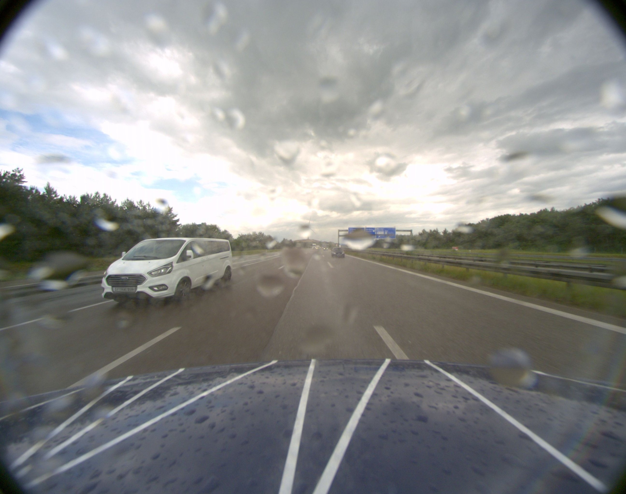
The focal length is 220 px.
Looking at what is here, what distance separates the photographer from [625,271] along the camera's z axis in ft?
24.2

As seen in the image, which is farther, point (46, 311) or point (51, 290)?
point (51, 290)

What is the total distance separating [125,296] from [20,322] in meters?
2.31

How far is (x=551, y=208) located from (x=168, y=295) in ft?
327

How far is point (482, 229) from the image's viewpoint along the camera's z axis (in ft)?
258

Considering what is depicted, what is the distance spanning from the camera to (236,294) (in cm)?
804

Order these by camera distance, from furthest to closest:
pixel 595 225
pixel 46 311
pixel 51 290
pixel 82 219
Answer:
pixel 595 225, pixel 82 219, pixel 51 290, pixel 46 311

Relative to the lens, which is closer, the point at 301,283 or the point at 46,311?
the point at 46,311

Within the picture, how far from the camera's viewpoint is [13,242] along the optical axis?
1859 centimetres

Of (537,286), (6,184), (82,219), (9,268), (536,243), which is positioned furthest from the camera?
(536,243)

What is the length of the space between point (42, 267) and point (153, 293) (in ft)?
71.6

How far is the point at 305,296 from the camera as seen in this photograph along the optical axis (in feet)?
24.4

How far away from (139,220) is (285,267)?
1088 inches

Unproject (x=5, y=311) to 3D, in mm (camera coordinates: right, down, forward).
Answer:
(-9004, 1795, 6414)

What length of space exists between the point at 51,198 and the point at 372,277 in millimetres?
32746

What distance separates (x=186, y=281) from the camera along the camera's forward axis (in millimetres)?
6754

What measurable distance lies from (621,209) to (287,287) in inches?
2541

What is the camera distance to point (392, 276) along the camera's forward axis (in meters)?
11.3

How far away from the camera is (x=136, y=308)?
6349mm

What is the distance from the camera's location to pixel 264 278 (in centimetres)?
1176

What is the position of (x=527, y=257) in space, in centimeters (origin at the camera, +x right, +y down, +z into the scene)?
(3520, 131, 3632)

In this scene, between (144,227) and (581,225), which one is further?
(581,225)

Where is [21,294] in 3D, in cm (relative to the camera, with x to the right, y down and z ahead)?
(-1186, 182, 889)
